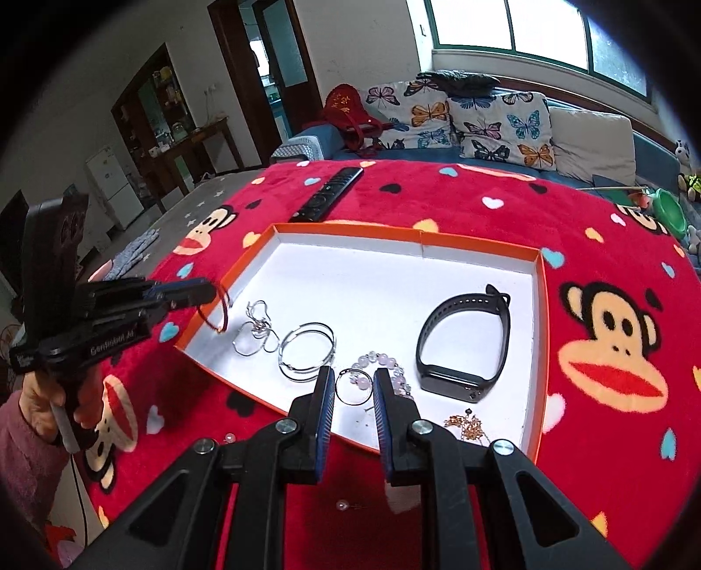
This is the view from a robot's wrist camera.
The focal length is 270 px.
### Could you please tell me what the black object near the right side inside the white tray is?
It is a black fitness band with a wrist strap.

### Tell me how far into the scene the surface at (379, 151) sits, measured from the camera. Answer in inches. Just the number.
53.9

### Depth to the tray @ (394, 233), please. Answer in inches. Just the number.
9.9

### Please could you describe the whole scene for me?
A living room is seen from behind a pair of dark gripper jaws, with a hand holding another black gripper on the left. In front is a red cloth printed with cartoon monkeys and hearts, on which a shallow orange-rimmed container holds several pieces of jewellery. A blue sofa with butterfly-patterned cushions stands beneath a window in the background.

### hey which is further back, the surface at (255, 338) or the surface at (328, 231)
surface at (328, 231)

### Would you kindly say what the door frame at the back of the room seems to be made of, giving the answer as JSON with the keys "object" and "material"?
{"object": "door frame", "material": "wood"}

